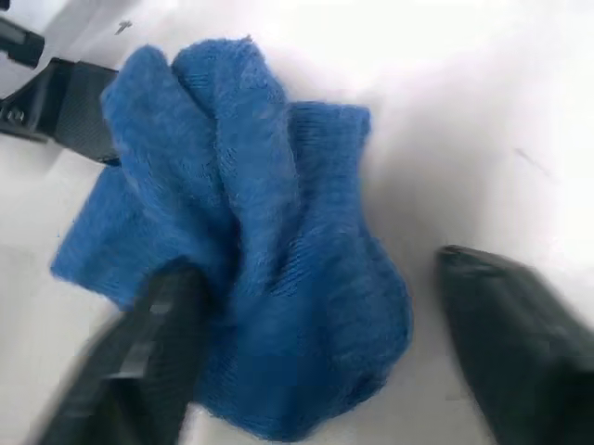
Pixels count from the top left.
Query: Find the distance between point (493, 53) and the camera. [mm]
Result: 109 mm.
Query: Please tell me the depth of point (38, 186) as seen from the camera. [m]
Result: 0.147 m.
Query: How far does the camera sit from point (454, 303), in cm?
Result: 8.0 cm.
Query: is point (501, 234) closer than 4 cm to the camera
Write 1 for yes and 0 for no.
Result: 0
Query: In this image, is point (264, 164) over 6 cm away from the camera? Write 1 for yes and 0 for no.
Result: 1
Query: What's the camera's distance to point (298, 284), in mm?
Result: 84 mm.
